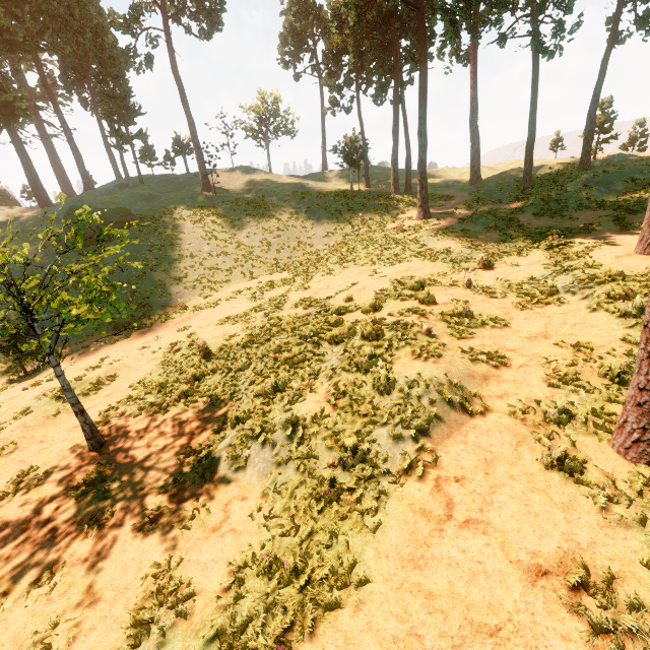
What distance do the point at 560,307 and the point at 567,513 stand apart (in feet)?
26.3

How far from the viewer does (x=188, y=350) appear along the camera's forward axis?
567 inches

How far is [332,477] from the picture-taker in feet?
20.9

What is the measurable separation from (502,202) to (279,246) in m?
18.3

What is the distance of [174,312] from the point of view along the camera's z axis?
824 inches

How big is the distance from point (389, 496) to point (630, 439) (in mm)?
4084

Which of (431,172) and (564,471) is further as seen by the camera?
(431,172)

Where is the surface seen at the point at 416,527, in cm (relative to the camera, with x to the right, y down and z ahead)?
(145, 320, 512)

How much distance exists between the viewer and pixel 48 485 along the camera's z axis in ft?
29.1

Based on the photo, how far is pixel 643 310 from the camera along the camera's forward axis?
29.7 ft

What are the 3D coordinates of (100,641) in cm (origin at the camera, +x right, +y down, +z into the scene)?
(-346, 487, 500)

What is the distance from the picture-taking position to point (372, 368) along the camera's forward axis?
8828 mm

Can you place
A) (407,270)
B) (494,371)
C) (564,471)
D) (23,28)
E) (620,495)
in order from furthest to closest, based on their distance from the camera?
(23,28)
(407,270)
(494,371)
(564,471)
(620,495)

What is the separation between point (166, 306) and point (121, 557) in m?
18.8

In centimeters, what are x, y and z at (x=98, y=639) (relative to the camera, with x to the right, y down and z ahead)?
(-352, 487, 504)

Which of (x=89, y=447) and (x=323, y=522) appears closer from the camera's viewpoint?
(x=323, y=522)

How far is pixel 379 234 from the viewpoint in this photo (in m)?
24.6

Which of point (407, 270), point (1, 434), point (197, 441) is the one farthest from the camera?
point (407, 270)

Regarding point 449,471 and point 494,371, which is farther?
point 494,371

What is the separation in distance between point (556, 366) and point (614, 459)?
2974mm

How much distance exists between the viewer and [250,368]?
12.3 metres

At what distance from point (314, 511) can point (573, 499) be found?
421cm

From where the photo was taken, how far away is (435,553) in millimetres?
4730
